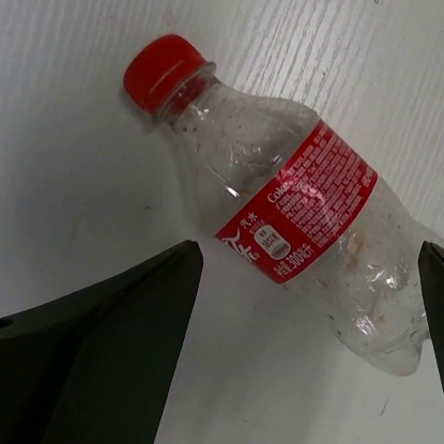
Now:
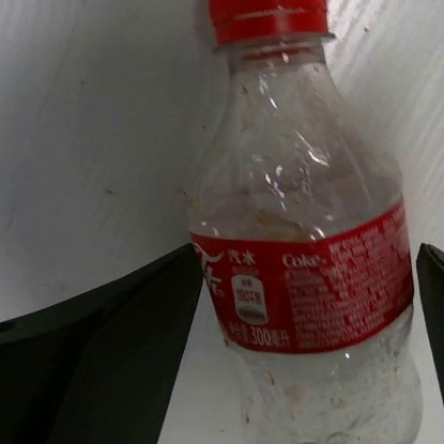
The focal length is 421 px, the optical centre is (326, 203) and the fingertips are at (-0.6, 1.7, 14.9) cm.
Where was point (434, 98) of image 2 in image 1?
[380, 116]
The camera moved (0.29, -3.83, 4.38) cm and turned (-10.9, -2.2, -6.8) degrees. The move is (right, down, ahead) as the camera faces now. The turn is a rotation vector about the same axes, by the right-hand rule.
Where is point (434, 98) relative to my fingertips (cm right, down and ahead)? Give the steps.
Match in image 1: (380, 116)
Lens distortion: small
With the camera's turn undone = (380, 116) rotated by (10.9, 2.2, 6.8) degrees = (416, 36)
Disparity in y = 36 - 98 = -62 px
Pixels from centre = 36 - 203 = -167 px
Depth = (focal length × move down - pixels from centre × move ahead) / disparity = (421 × (-3.83) - (-167) × 4.38) / (-62) = (-1612.43 - (-731.46)) / (-62) = -880.97 / (-62) = 14.2 cm
Right of the camera = (x - centre x) × depth / focal length = (434 - 326) × 14.2 / 421 = 3.6 cm
Down from the camera = (y - centre y) × depth / focal length = (98 - 203) × 14.2 / 421 = -3.5 cm
Offset = (right, down, depth) - fingertips = (3.6, -3.5, 14.2) - (-0.6, 1.7, 14.9) = (4.2, -5.2, -0.7) cm
Between the fingers? no
